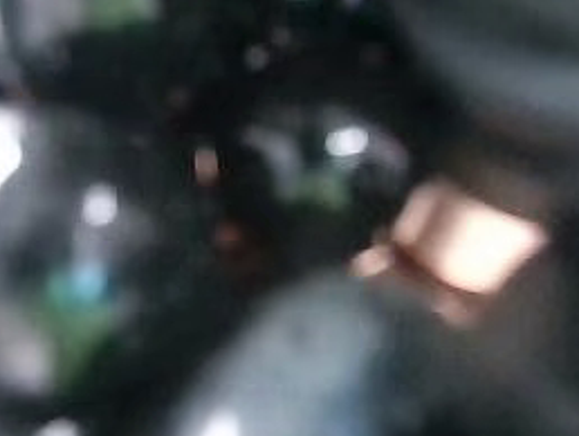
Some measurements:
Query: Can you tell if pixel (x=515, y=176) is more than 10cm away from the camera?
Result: no
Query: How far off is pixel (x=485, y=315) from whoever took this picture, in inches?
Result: 2.8in
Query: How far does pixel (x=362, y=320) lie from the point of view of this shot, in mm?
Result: 65mm
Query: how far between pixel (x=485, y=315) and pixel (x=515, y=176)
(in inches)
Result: 0.7in
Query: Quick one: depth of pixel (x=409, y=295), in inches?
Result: 2.7in
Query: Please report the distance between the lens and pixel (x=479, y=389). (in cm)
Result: 6.6cm
